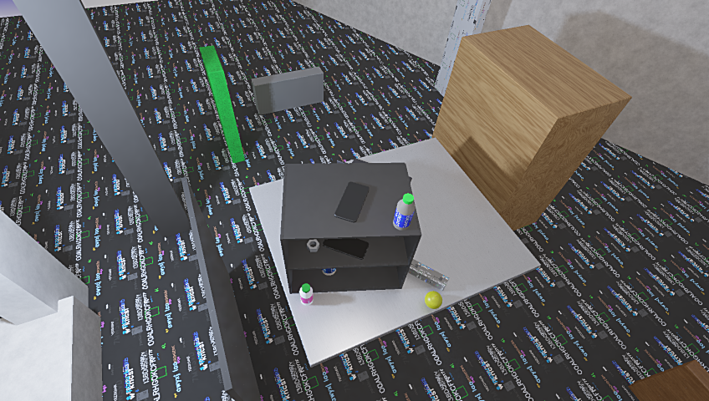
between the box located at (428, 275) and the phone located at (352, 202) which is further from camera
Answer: My answer is the box.
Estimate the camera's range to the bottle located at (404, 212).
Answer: The bottle located at (404, 212) sits about 1.1 m away.
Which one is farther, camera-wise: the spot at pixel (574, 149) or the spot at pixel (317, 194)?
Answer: The spot at pixel (574, 149) is further.
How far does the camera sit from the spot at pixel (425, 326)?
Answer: Close to 2.1 m.
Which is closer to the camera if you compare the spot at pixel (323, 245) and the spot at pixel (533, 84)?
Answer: The spot at pixel (323, 245) is closest.
